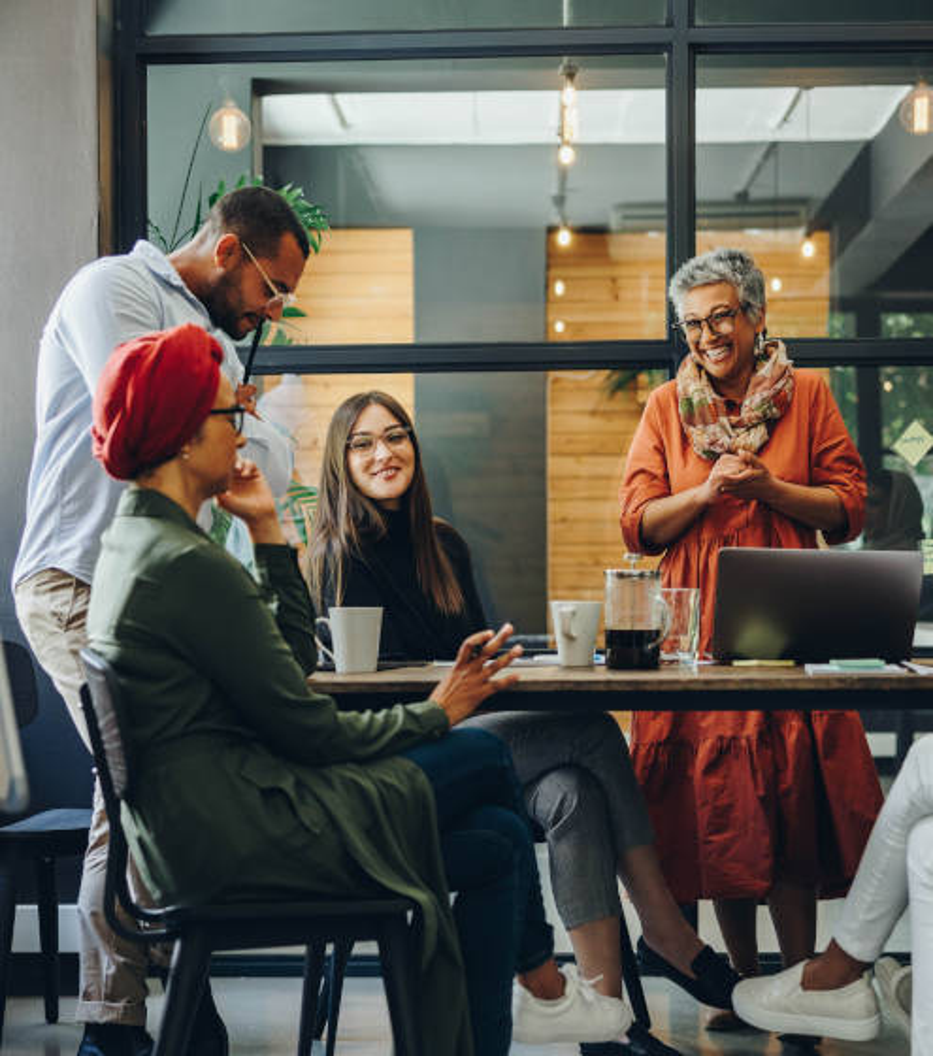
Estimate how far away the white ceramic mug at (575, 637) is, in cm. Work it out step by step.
Endpoints: (575, 600), (575, 667)
Actual span ≈ 11.2 cm
Apparent span = 667 - 600 = 67 px
Focal length ≈ 1320 px
Depth = focal length × actual span / apparent span = 1320 × 11.2 / 67 = 220.7 cm
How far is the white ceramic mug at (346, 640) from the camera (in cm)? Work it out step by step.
Endpoints: (350, 607), (350, 675)
Actual span ≈ 11.4 cm
Apparent span = 675 - 607 = 68 px
Depth = focal length × actual span / apparent span = 1320 × 11.4 / 68 = 221.3 cm
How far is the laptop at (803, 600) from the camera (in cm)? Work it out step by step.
Endpoints: (713, 605), (919, 609)
Actual span ≈ 34.4 cm
Apparent span = √((919 - 713)² + (609 - 605)²) = 206 px
Depth = focal length × actual span / apparent span = 1320 × 34.4 / 206 = 220.4 cm
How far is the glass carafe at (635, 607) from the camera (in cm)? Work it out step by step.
Endpoints: (635, 557), (635, 670)
Actual span ≈ 18.8 cm
Apparent span = 670 - 557 = 113 px
Depth = focal length × actual span / apparent span = 1320 × 18.8 / 113 = 219.6 cm
